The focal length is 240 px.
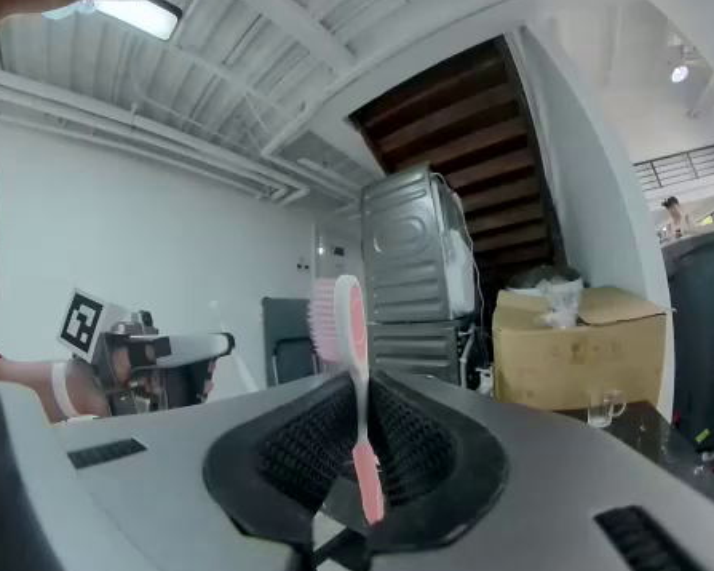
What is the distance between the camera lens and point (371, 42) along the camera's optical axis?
3.582 ft

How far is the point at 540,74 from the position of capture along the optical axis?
0.901m

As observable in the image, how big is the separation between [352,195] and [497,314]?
2.108 meters

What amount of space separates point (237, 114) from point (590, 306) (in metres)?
2.651

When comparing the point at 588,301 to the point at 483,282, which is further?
the point at 483,282

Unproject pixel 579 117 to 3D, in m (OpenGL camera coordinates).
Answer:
(1.049, 0.752, -0.695)

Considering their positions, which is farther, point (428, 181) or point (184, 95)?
point (184, 95)

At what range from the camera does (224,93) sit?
1.410 m

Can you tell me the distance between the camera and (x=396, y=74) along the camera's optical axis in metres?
1.171

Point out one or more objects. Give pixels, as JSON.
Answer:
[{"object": "pink toothbrush", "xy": [341, 320]}]

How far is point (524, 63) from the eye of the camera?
1067 mm

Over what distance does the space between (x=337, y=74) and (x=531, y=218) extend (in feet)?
6.752

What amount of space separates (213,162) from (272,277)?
1284 mm

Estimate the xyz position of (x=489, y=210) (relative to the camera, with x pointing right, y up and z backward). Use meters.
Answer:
(1.324, 0.722, -2.111)

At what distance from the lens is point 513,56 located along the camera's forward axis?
3.465 ft

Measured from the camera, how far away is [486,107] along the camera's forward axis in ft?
4.235

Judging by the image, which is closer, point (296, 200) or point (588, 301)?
point (588, 301)

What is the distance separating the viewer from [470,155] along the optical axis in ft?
5.473
